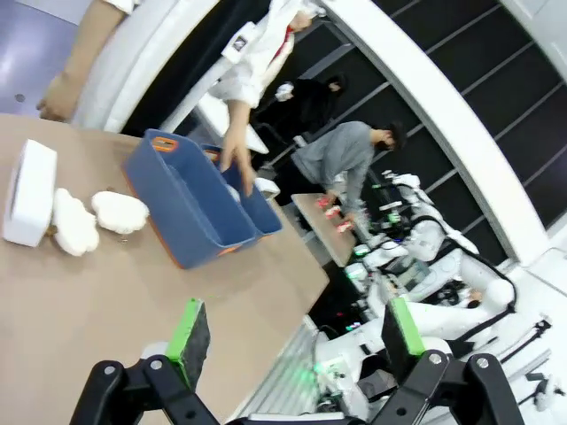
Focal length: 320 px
From this vantage point, how far off is the surface at (x=531, y=260) (cm)? Answer: around 347 cm
From this vantage point, how far off is the surface at (x=413, y=82) (cm)? Answer: around 387 cm
From this vantage point, how far off is the surface at (x=34, y=198) (cm)? Answer: around 29 cm
From this vantage point, how far off is the surface at (x=524, y=35) (cm)? Answer: around 325 cm
From this vantage point, how far off is the surface at (x=530, y=405) (cm)? Answer: around 170 cm
From this vantage point, how far off is the surface at (x=317, y=291) (cm)? Answer: around 105 cm
